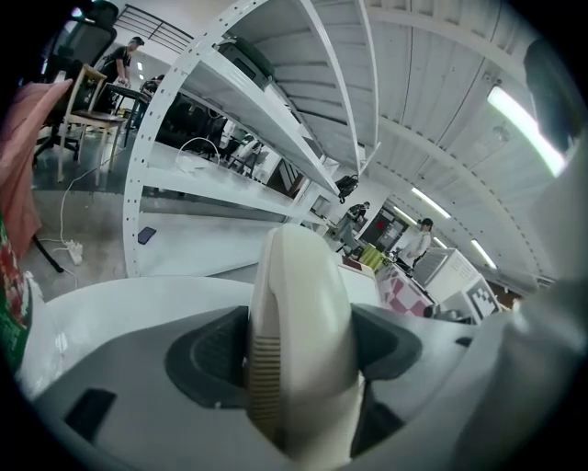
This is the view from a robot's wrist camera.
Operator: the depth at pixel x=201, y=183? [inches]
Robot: 16.1 in.
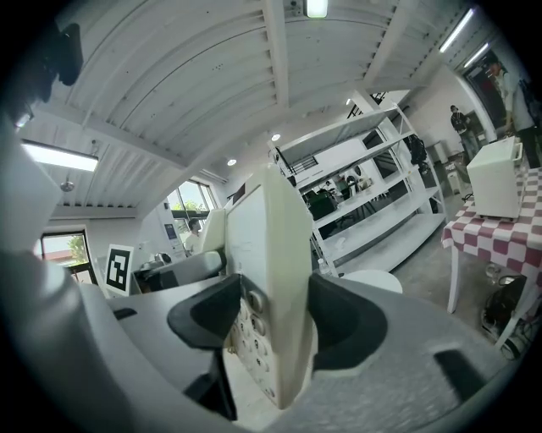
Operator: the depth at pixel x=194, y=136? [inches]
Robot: 64.3 in.
